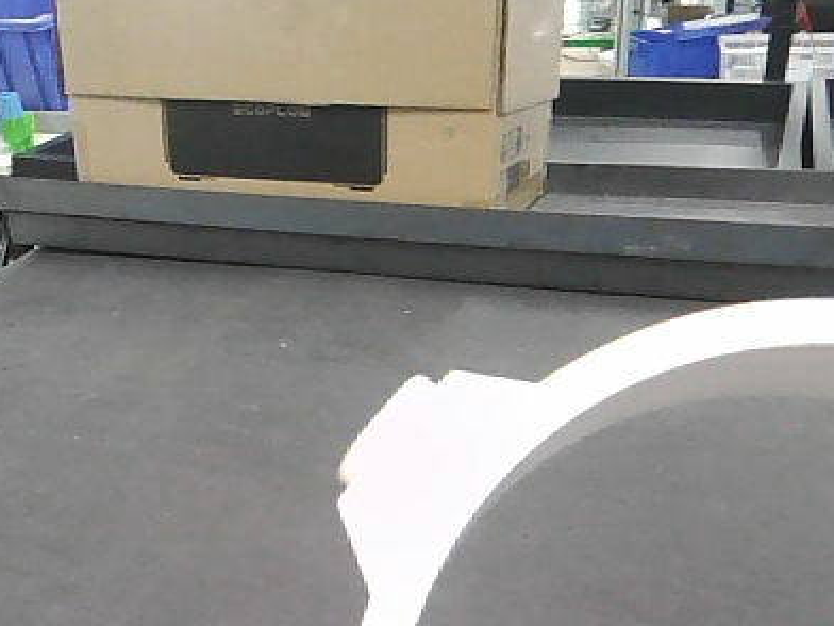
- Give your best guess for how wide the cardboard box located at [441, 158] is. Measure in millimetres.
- 84 millimetres
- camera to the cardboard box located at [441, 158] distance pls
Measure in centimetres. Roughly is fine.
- 102 centimetres
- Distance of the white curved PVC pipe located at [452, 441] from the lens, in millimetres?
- 125 millimetres
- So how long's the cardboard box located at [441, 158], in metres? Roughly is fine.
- 0.50 metres
